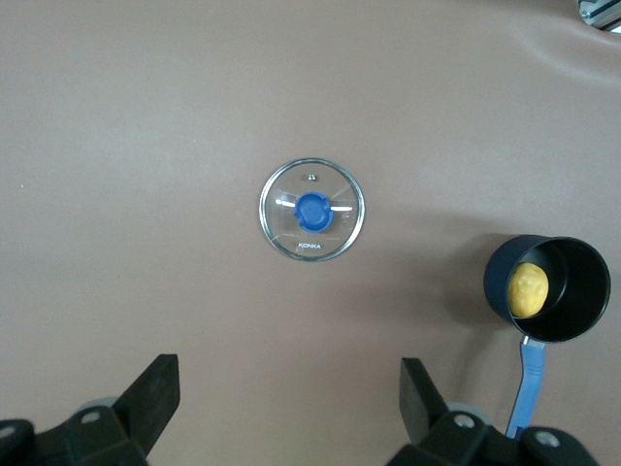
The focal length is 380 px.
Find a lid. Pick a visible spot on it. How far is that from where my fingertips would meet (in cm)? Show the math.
Where the fingertips would meet: at (289, 379), depth ~ 16.4 cm
Lid: at (313, 209), depth ~ 56.9 cm
Forward = object depth - fingertip depth = 56.9 - 16.4 = 40.5 cm
Right of the fingertips ~ 1.1 cm
Down from the fingertips ~ -10.4 cm
Distance = sqrt(forward**2 + right**2 + down**2) = sqrt(40.5**2 + 1.1**2 + (-10.4)**2) = 41.8 cm
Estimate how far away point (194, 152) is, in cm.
60.7
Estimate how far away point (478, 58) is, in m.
0.613
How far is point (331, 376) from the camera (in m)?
0.663
